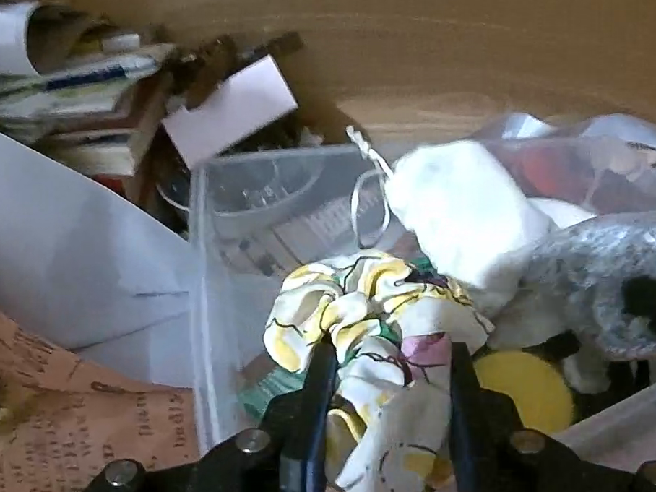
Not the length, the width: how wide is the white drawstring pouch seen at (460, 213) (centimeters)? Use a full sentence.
Measured across, the white drawstring pouch seen at (460, 213) comes to 5.0 centimeters.
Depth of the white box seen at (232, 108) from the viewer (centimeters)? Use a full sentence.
The white box seen at (232, 108) has a depth from the camera of 22.3 centimeters.
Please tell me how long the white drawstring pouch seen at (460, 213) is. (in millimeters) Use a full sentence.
Based on the photo, the length of the white drawstring pouch seen at (460, 213) is estimated at 70 millimeters.
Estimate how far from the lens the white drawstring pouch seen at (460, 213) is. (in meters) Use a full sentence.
In camera coordinates, the white drawstring pouch seen at (460, 213) has a depth of 0.183 meters.
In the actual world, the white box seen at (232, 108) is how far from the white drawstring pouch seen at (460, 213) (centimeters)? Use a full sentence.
Between the white box seen at (232, 108) and the white drawstring pouch seen at (460, 213), the distance is 13.7 centimeters.
